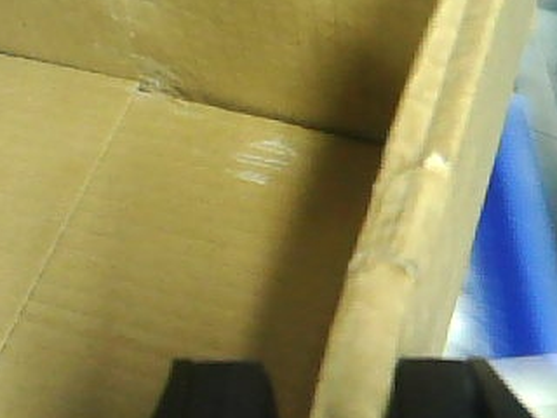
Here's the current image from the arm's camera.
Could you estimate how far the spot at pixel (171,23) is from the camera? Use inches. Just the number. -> 13.0
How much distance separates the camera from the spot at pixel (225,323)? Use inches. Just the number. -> 12.4
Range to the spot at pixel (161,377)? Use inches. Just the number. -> 12.1
